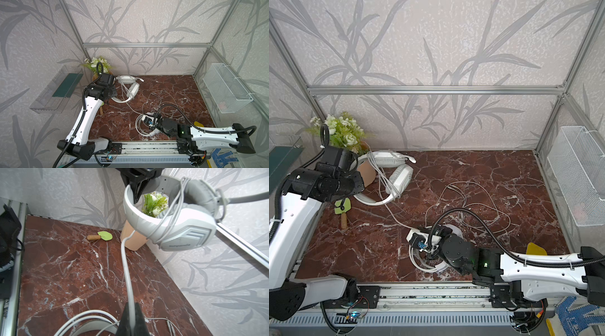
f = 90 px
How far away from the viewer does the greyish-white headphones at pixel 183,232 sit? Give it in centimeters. 16.1 centimeters.
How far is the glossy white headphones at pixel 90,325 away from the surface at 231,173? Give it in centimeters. 86.2 centimeters.
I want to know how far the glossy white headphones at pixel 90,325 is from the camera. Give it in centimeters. 24.9 centimeters.
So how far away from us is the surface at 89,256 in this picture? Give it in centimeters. 42.5 centimeters.
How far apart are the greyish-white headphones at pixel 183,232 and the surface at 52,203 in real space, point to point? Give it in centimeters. 61.6 centimeters.
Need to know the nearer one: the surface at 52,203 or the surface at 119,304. The surface at 119,304.
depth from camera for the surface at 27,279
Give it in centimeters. 26.5 centimeters.
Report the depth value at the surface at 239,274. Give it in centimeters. 46.9 centimeters.
